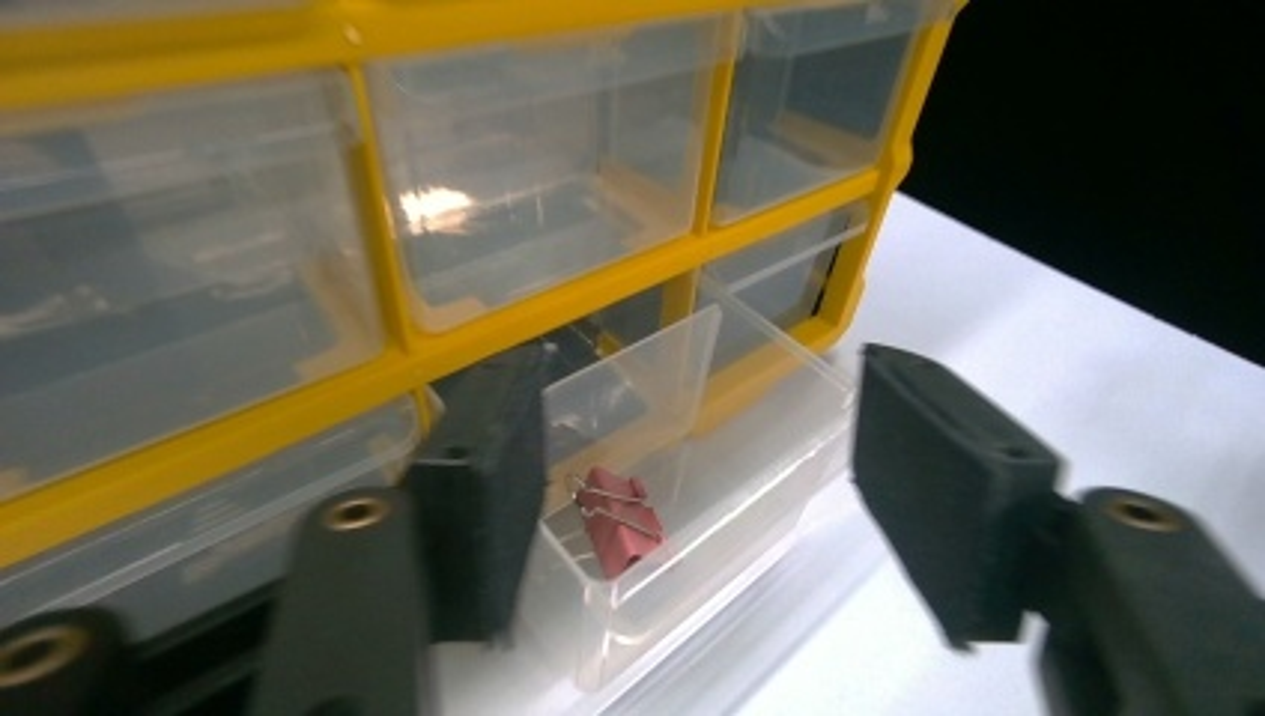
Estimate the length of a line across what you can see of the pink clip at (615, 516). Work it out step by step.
Physical span ≈ 2.5 cm
Edge pixels: (588, 530), (645, 503)
Apparent span = √((645 - 588)² + (530 - 503)²) = 63 px
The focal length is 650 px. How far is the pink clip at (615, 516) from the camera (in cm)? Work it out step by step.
Distance = focal length × physical span / apparent span = 650 × 2.5 / 63 = 25.8 cm
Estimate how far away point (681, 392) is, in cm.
27.6
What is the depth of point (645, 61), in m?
0.18
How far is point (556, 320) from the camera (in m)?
0.22
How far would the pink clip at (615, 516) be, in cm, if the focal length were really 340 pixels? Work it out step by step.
Distance = focal length × physical span / apparent span = 340 × 2.5 / 63 = 13.5 cm
